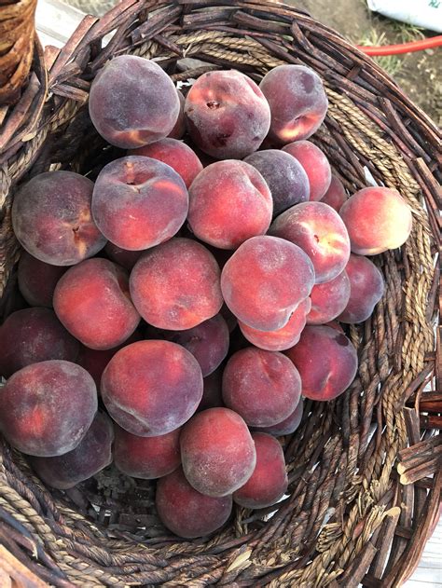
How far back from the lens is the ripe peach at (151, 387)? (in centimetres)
About 59.6 cm.

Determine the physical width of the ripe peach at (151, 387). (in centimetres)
Approximately 7.0 cm.

